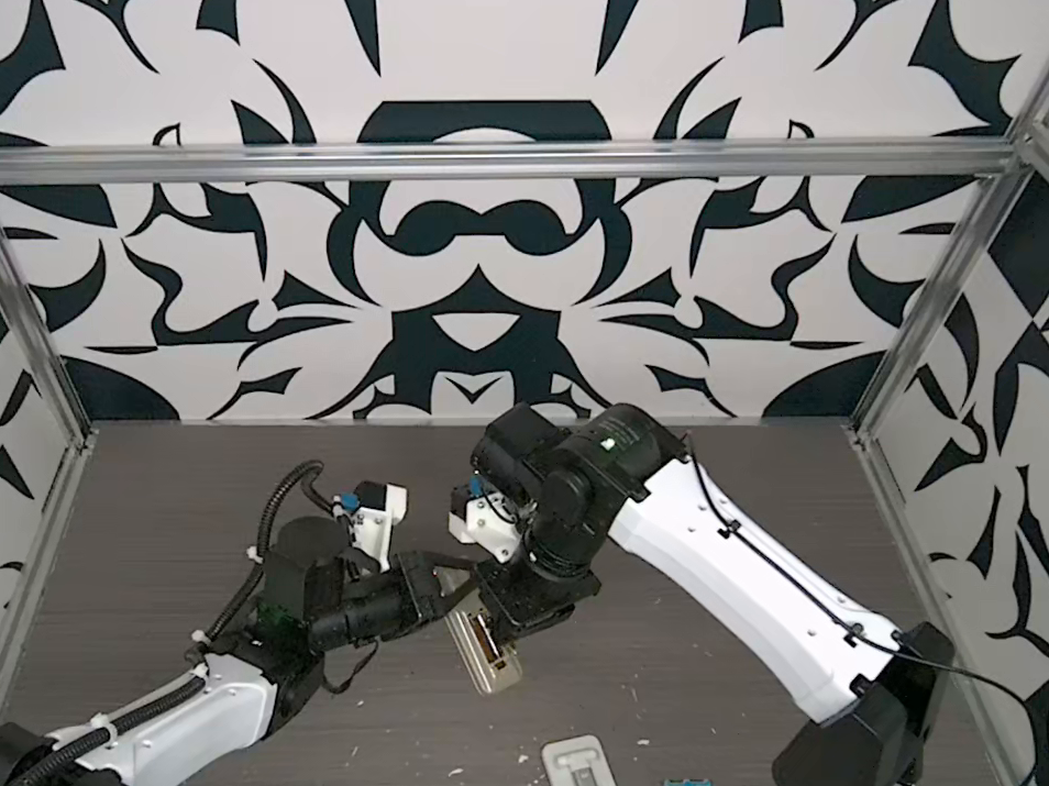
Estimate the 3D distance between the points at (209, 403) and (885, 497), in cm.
100.1
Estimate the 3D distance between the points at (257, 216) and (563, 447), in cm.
64.1
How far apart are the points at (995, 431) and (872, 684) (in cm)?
69.2
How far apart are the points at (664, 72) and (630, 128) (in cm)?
6.8
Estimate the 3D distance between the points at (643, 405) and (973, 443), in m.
0.424
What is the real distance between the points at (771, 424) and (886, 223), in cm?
31.9
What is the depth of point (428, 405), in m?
1.258
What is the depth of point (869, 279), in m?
1.100
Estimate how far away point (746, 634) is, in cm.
53.2
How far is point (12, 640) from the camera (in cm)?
106.1
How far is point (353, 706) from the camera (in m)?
0.950
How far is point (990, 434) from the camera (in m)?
1.010
